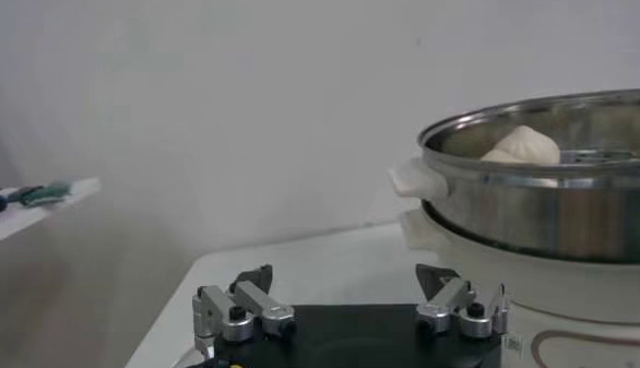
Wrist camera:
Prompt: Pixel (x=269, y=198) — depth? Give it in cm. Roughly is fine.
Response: roughly 70 cm

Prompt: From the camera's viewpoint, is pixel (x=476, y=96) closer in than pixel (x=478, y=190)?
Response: no

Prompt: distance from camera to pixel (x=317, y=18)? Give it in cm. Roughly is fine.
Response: roughly 61 cm

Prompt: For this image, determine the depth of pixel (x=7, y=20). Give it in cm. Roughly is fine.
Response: roughly 61 cm

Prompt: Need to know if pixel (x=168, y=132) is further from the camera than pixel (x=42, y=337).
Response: no

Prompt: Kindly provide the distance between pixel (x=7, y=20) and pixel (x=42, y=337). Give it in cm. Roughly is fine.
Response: roughly 65 cm

